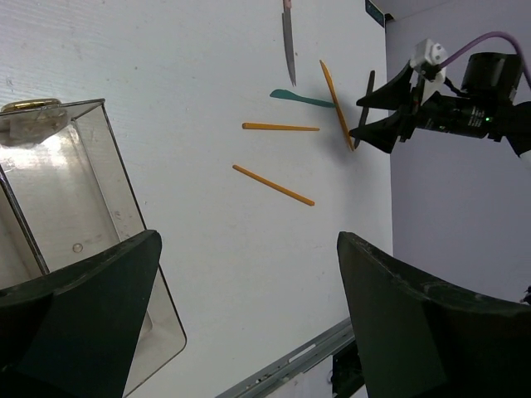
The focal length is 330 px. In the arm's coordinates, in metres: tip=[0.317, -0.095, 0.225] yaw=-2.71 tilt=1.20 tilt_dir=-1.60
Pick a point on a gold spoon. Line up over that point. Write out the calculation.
Gold spoon: pixel (33, 106)
Where the gripper would land: (79, 235)
Gap right in the picture ≈ -0.055 m
Gap up in the picture ≈ 0.087 m
Picture right, in the arm's axes = (cos(yaw), sin(yaw)) = (cos(-2.71), sin(-2.71)) = (-0.908, -0.418)
Picture up, in the arm's axes = (-sin(yaw), cos(yaw)) = (0.418, -0.908)
Move = gap right × picture right + gap up × picture up = -0.055 × (-0.908, -0.418) + 0.087 × (0.418, -0.908) = (0.086, -0.056) m
New position = tip + move = (0.317, -0.095) + (0.086, -0.056) = (0.403, -0.151) m
Distance to move = √(0.086² + (-0.056)²) = 0.103 m
Lined up before moving (within 0.02 m)? 0.103 ≥ 0.02, so no
